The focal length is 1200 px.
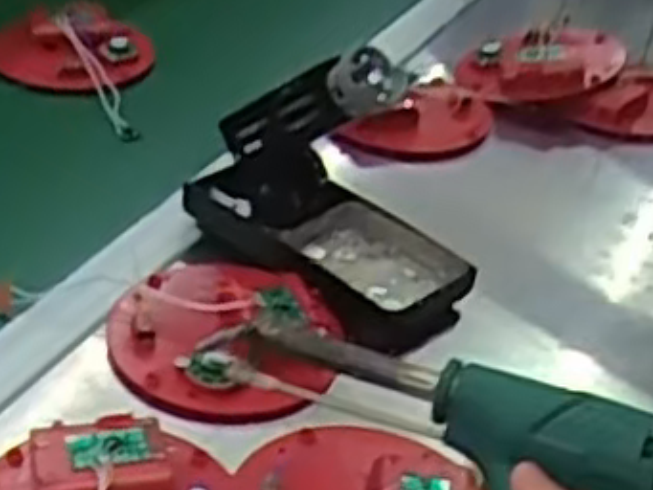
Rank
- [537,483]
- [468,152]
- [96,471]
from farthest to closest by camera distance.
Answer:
[468,152] > [96,471] > [537,483]

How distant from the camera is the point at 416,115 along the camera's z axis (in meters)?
0.872

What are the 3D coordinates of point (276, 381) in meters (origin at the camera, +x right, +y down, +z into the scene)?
(-0.021, 0.057, 0.493)

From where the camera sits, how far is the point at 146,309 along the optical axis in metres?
0.633

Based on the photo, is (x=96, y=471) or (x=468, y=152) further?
(x=468, y=152)

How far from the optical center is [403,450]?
0.543 m

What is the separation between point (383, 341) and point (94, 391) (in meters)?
0.159

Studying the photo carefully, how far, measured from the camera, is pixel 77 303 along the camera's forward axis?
0.649m

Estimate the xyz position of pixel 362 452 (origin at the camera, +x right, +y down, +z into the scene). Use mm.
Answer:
(17, 97, 555)

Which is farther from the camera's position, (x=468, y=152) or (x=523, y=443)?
(x=468, y=152)

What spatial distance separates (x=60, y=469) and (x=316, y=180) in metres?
0.277

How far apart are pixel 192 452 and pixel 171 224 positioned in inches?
9.16

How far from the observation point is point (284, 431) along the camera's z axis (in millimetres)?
577

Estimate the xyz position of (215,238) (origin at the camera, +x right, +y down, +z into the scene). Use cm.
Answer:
(-6.8, -0.4, 72.9)

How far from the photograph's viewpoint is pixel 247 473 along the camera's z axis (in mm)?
543

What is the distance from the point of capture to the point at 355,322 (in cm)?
64.4

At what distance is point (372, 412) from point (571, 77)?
0.485 m

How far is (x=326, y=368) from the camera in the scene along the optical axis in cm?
49.2

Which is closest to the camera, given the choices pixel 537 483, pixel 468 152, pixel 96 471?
pixel 537 483

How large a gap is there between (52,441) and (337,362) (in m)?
0.139

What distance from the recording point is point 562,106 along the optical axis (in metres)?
0.900

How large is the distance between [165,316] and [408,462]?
0.545 ft
